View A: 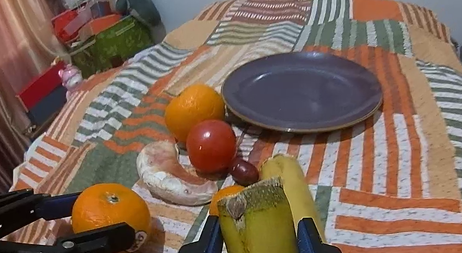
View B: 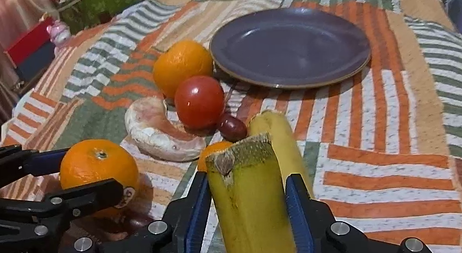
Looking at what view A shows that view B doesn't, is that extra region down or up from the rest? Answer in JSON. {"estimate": "up"}
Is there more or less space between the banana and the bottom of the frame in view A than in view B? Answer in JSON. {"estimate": "less"}
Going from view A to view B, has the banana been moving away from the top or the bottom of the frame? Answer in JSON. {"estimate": "the bottom"}
